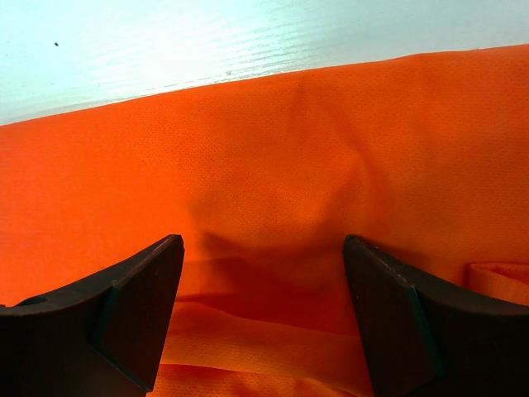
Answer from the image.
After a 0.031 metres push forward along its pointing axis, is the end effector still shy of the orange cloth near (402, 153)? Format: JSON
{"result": false}
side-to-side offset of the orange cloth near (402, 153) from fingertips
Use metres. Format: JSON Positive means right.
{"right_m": 0.055}
